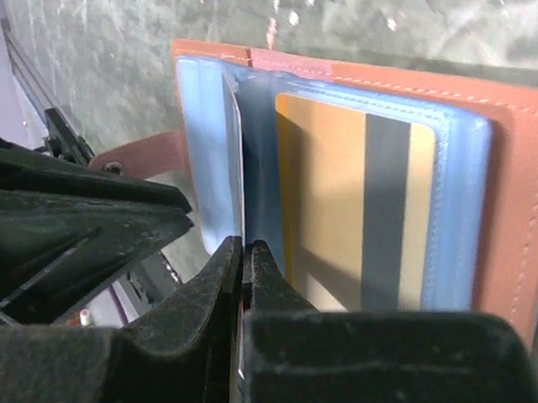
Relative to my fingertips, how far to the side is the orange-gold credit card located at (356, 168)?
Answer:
Right: 27 millimeters.
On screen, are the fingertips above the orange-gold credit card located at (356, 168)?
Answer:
No.
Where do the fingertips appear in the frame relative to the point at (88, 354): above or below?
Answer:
Above.
